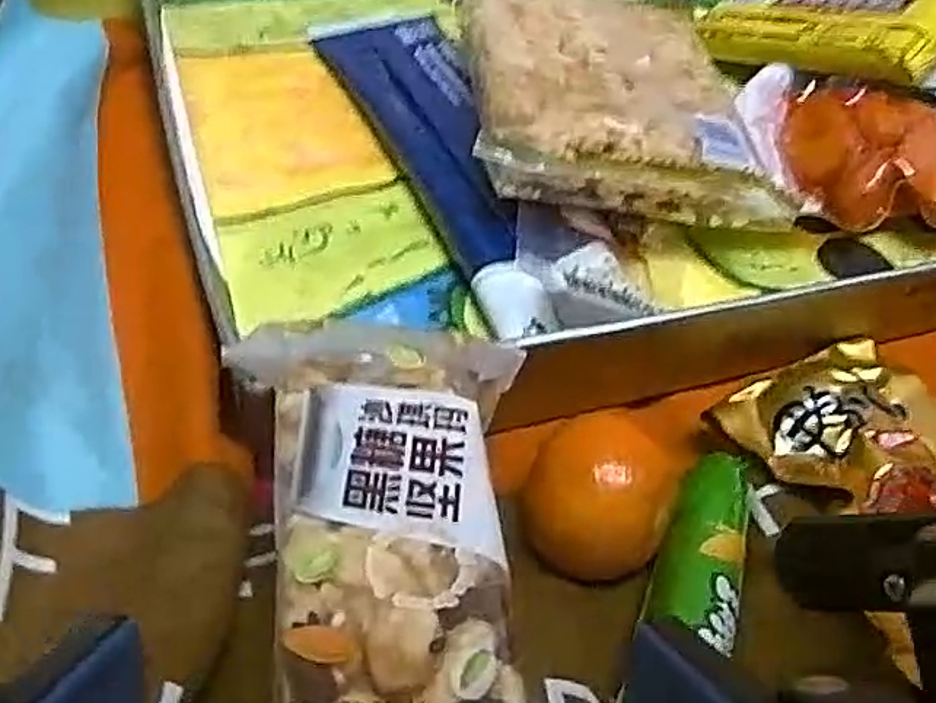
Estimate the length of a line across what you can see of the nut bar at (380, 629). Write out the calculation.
Actual span ≈ 3.4 cm
Edge pixels: (277, 637), (508, 621)
Span in the image = √((508 − 277)² + (637 − 621)²) = 232 px
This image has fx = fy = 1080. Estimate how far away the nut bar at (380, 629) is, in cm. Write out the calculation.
Distance from the camera = focal length × actual span ÷ span in the image = 1080 × 3.4 ÷ 232 = 15.8 cm
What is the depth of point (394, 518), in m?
0.166
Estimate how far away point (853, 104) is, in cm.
31.0
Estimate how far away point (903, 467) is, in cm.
22.4
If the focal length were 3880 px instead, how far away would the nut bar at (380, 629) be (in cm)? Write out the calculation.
Distance from the camera = focal length × actual span ÷ span in the image = 3880 × 3.4 ÷ 232 = 56.9 cm
